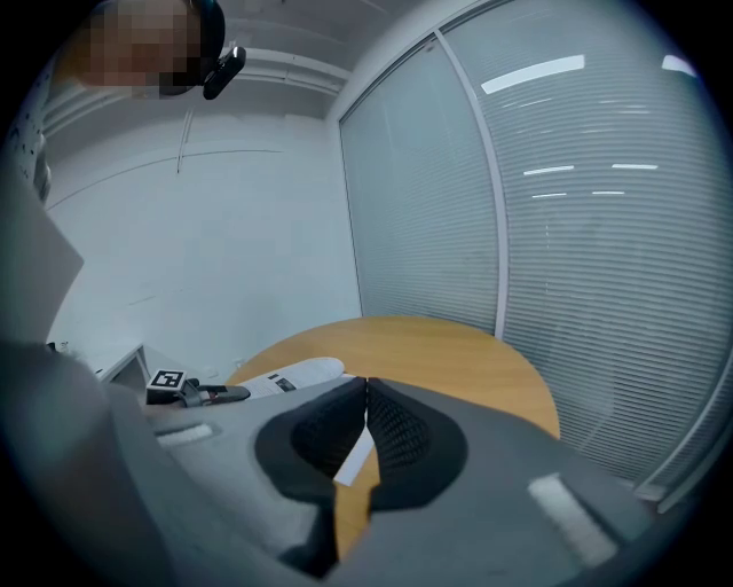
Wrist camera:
Operator: Of pixel [409, 381] and pixel [315, 274], which lies nearer to the camera?
Options: pixel [409, 381] | pixel [315, 274]
Robot: pixel [409, 381]
Operator: Estimate, in the real 3D scene, the distance from pixel [258, 352] to pixel [315, 274].
Options: 33.2 inches | 157.1 inches | 72.2 inches
Robot: 33.2 inches
Operator: Tell me how far into the scene pixel [415, 341] sits, measured from the camera.
Options: 60.6 inches | 25.2 inches | 16.2 inches | 39.1 inches
Robot: 25.2 inches
Operator: Depth estimate for pixel [226, 220], please.
Options: 192.4 inches | 19.8 inches | 90.2 inches | 42.3 inches
Robot: 42.3 inches
Operator: Hey, which is nearer the camera, pixel [290, 275] or pixel [515, 276]?
Options: pixel [290, 275] | pixel [515, 276]
Robot: pixel [515, 276]
Operator: What is the distance between the camera and pixel [258, 352]?
Options: 101.7 inches | 50.4 inches
Robot: 50.4 inches
Operator: I need the actual distance from pixel [409, 381] to pixel [226, 220], not the on-screen one.
Options: 99.0 inches | 63.1 inches | 244.3 inches | 155.5 inches
Robot: 63.1 inches
Operator: Q: distance between pixel [290, 275] and pixel [415, 341]?
Options: 71.5 inches | 30.0 inches | 46.3 inches | 110.4 inches
Robot: 46.3 inches
